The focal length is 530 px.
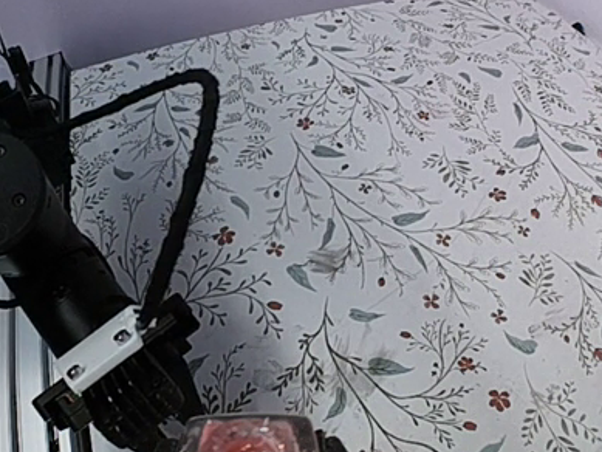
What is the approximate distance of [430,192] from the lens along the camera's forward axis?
469 mm

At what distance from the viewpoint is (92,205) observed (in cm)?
47.3

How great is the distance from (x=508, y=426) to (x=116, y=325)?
0.262m

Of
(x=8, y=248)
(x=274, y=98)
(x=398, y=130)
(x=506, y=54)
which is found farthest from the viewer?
(x=506, y=54)

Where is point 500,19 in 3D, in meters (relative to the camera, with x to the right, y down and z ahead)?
(0.295, -0.291, 0.687)

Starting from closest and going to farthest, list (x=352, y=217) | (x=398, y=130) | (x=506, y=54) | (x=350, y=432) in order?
1. (x=350, y=432)
2. (x=352, y=217)
3. (x=398, y=130)
4. (x=506, y=54)

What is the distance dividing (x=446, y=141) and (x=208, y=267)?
0.877ft

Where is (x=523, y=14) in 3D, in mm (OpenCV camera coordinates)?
(339, -306, 697)

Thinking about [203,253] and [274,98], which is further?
[274,98]

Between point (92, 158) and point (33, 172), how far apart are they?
12.74 inches

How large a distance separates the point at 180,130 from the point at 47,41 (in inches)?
12.03

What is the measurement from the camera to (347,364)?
36.3cm

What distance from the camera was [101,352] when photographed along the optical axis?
20.7 centimetres

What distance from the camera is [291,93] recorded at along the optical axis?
22.60 inches

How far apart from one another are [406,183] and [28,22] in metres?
0.550

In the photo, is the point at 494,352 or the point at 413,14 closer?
the point at 494,352

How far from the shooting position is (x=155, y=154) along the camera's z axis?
51.7cm

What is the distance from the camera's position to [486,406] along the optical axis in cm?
33.6

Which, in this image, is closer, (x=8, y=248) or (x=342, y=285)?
(x=8, y=248)

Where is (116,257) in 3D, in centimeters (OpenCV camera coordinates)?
(-15.6, 2.8, 43.1)

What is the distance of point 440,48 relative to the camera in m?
0.630

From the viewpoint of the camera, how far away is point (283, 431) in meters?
0.076

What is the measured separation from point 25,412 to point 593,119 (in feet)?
2.048
